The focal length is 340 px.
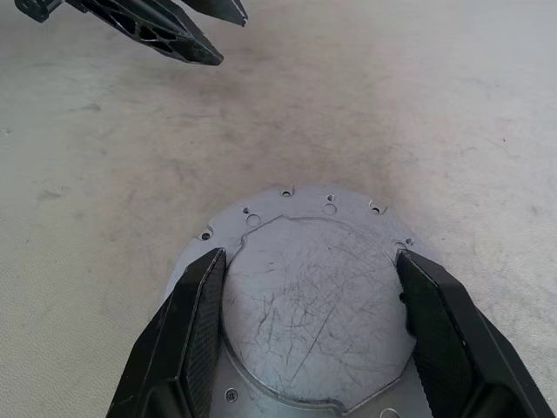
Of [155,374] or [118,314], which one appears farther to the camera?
[118,314]

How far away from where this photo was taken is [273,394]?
8.3cm

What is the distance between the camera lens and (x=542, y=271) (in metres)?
0.116

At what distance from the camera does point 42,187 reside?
14.9cm

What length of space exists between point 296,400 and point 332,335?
1.8 cm

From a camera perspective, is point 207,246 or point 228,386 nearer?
point 228,386

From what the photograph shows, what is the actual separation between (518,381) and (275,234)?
0.069 meters

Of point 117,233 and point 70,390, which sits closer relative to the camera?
point 70,390

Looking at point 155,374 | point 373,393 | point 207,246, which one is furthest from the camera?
point 207,246

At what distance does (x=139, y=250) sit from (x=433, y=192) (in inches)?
4.65

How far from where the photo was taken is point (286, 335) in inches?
3.56

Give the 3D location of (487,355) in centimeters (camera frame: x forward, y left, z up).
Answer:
(6.5, -4.1, -2.8)

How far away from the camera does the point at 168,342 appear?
6.8 cm

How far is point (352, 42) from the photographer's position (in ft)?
0.677

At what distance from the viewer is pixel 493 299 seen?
0.112 m

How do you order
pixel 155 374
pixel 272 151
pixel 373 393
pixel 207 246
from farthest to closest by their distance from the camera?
pixel 272 151, pixel 207 246, pixel 373 393, pixel 155 374

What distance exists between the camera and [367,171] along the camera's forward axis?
0.147 m

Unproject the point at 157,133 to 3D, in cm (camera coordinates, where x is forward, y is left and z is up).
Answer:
(16.5, 5.6, 3.7)

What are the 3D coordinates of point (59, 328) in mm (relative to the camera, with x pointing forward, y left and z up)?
(109, 69, -39)

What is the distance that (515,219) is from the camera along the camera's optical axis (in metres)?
0.129

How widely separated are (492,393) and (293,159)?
0.366 feet

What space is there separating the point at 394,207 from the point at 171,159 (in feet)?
0.326

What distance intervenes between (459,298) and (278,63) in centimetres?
16.2
